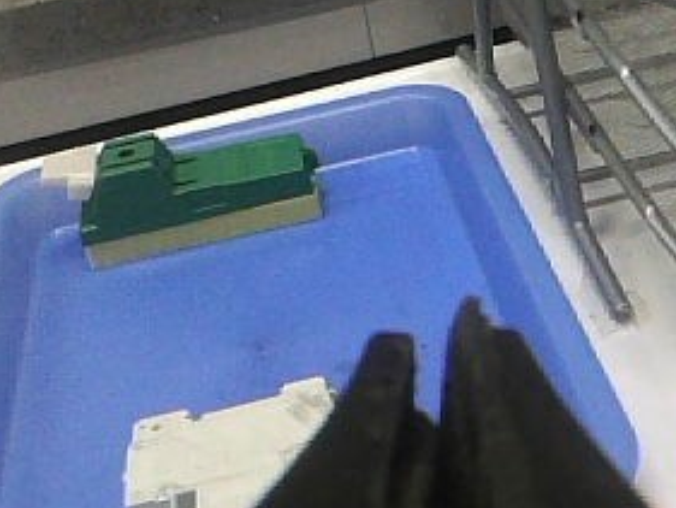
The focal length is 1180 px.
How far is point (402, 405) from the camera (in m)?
0.105
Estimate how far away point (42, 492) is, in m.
0.467
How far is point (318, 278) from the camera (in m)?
0.562
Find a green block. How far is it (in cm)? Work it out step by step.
Location: (155, 201)
Edge pixels: (83, 209), (315, 156)
Size in the image = sqrt((315 - 83)^2 + (209 - 156)^2) = 238 px
Actual size: about 11.7 cm
Depth = focal length * actual size / size in the image = 1180 * 11.7 / 238 = 58.0 cm
